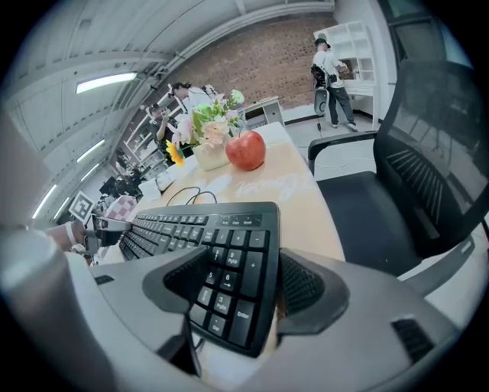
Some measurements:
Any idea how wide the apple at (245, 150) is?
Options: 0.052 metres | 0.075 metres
0.075 metres
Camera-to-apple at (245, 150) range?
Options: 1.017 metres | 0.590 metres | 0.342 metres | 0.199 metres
0.199 metres
